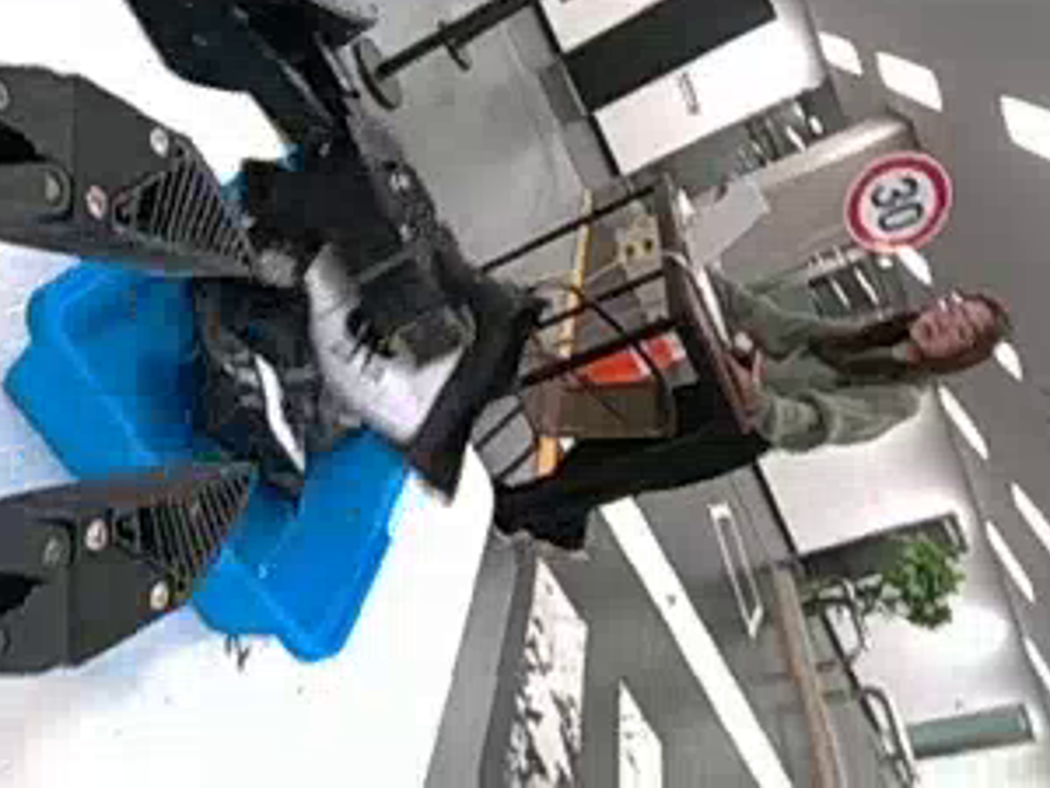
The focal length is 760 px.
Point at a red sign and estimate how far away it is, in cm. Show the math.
Position in the image: (901, 194)
Opposite edges: (897, 155), (897, 246)
Apparent size = 246 - 155 = 91 px
True size ≈ 39.7 cm
Distance from the camera = focal length · true size / apparent size = 760 · 39.7 / 91 = 331.6 cm
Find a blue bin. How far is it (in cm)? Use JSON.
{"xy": [71, 369], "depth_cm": 33.3}
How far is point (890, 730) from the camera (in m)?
6.615
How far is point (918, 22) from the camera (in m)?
4.395
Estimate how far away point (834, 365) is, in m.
2.000
